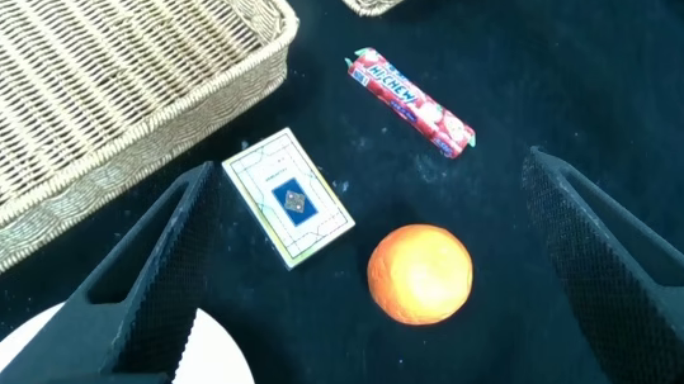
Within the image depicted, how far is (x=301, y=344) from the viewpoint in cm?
29.9

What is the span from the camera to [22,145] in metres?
0.288

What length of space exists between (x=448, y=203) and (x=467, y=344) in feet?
0.376

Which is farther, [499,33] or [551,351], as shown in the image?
[499,33]

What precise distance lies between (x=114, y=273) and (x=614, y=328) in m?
0.101

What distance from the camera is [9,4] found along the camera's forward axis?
1.036 ft

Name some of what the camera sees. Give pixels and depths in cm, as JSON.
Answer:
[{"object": "card box", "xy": [287, 195], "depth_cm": 31.1}, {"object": "candy roll", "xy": [411, 86], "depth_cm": 36.2}]

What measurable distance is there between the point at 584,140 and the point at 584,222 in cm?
38.3

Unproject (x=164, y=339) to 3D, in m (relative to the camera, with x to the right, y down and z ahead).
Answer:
(-0.036, 0.030, 0.084)

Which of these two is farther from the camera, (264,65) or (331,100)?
(331,100)

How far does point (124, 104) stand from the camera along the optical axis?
31.2cm

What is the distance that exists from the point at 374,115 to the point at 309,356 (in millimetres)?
207

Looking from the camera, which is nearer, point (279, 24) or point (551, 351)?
point (279, 24)

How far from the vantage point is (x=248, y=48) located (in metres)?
0.348

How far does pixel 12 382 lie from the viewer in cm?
6.2

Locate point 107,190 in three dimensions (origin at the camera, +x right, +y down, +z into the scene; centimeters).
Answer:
(-16.2, -0.1, 27.9)

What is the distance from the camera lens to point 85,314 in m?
0.071

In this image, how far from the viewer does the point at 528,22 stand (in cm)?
44.8
